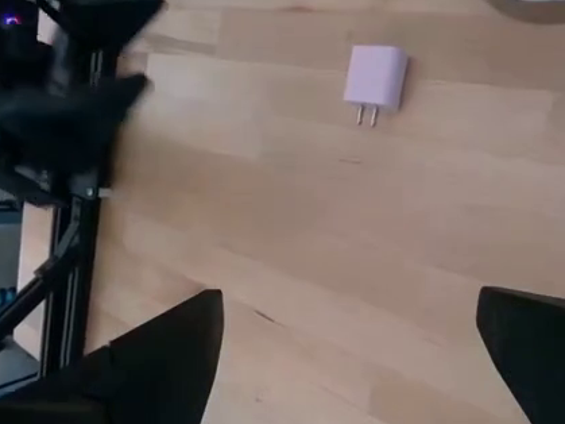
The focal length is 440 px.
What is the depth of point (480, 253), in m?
0.324
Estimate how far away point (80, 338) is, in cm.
59.8
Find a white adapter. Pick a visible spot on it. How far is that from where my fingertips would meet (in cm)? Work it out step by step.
Where the fingertips would meet: at (357, 309), depth ≈ 10.9 cm
White adapter: at (378, 61), depth ≈ 33.7 cm
Ahead = object depth - fingertip depth = 33.7 - 10.9 = 22.8 cm
Right of the fingertips ≈ 3.8 cm
Down from the fingertips ≈ -15.2 cm
Total distance = sqrt(ahead^2 + right^2 + down^2) = sqrt(22.8^2 + 3.8^2 + (-15.2)^2) = 27.7 cm
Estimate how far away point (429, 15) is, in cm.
33.5
